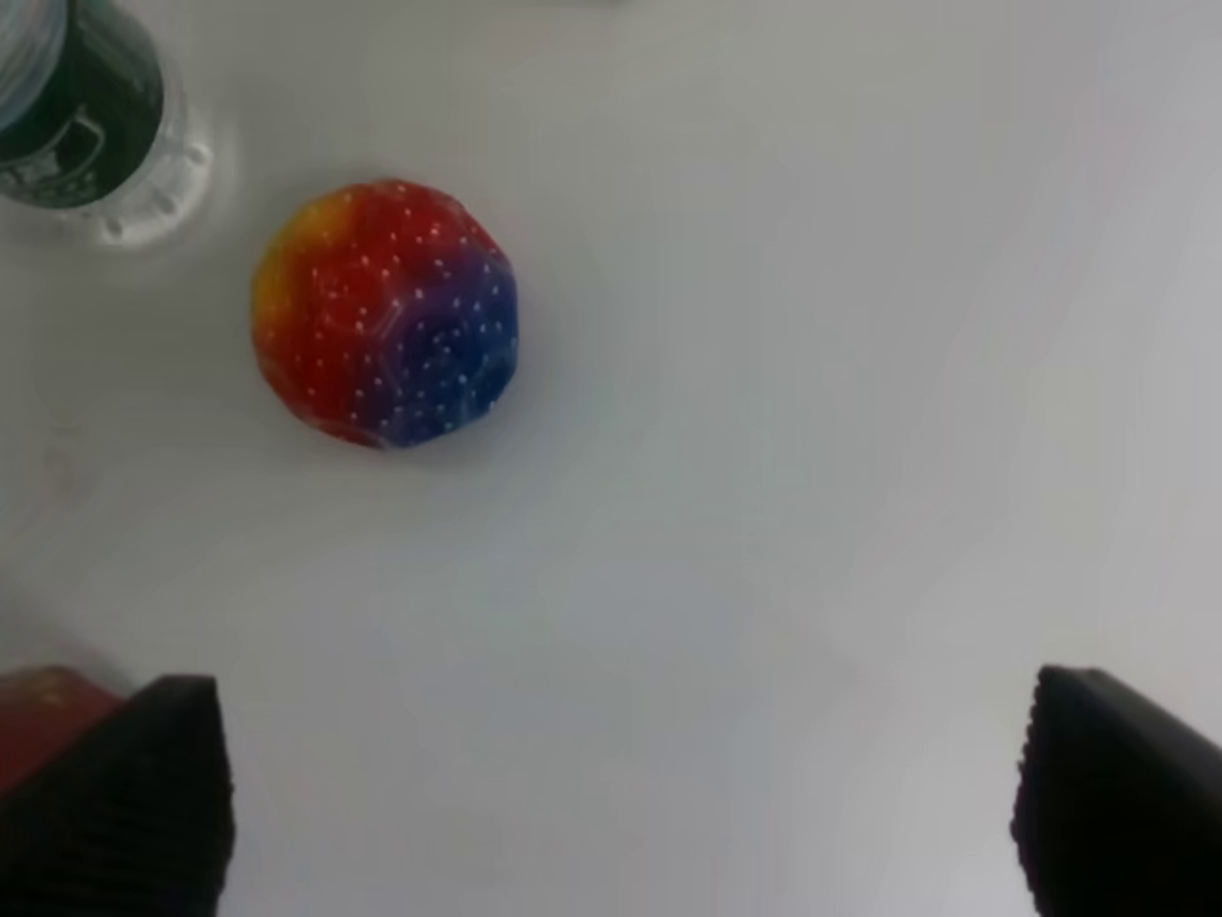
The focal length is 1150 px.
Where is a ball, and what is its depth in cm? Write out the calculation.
Position in the image: (384, 297)
Endpoints: (385, 180), (385, 447)
Size in pixels = 447 − 180 = 267 px
Real size ≈ 6.6 cm
Depth = focal length × real size ÷ size in pixels = 1150 × 6.6 ÷ 267 = 28.4 cm
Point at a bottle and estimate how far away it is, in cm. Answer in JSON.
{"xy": [104, 144], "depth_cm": 28.8}
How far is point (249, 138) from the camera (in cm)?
33.9
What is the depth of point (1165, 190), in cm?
33.4
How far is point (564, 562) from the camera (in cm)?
33.0
